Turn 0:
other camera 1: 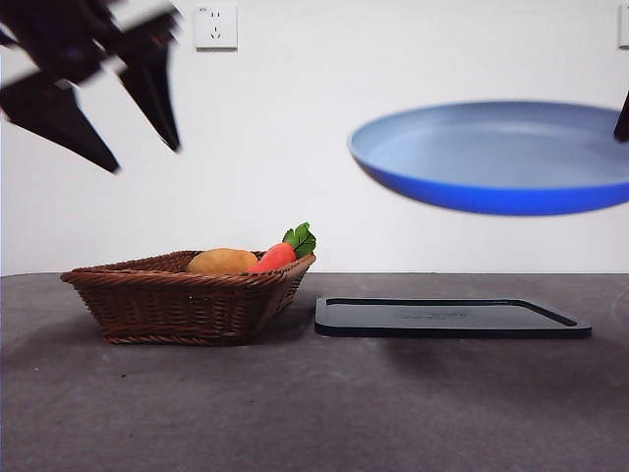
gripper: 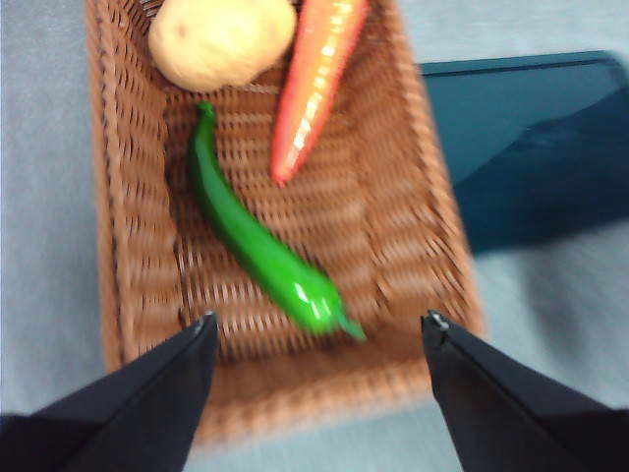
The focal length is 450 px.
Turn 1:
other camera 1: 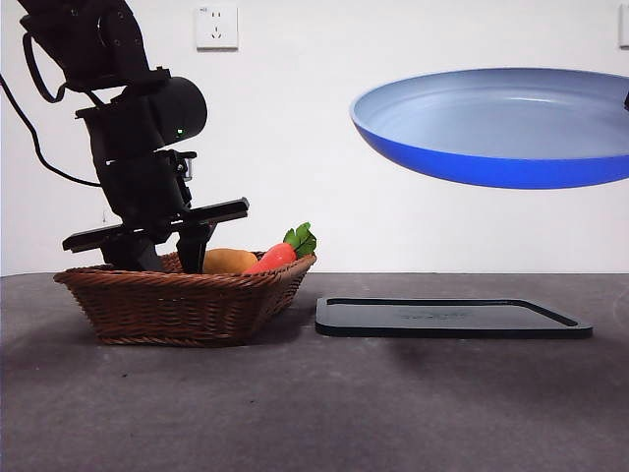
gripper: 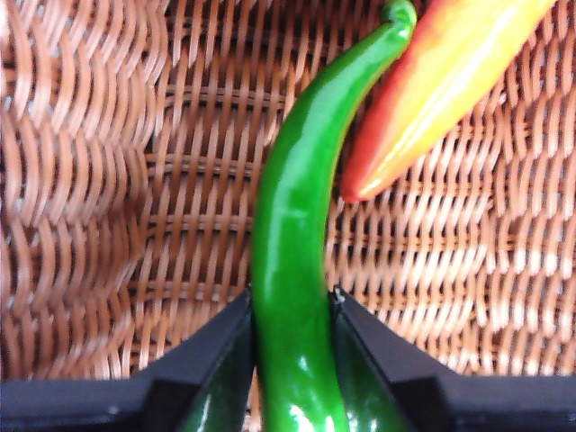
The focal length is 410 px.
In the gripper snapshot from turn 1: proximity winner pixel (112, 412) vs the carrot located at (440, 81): Pixel (112, 412)
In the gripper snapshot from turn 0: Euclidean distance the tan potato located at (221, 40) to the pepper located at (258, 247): 125 mm
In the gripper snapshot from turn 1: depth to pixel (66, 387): 65 mm
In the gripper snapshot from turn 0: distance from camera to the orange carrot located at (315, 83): 287 mm
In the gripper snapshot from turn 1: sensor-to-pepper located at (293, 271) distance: 102 mm
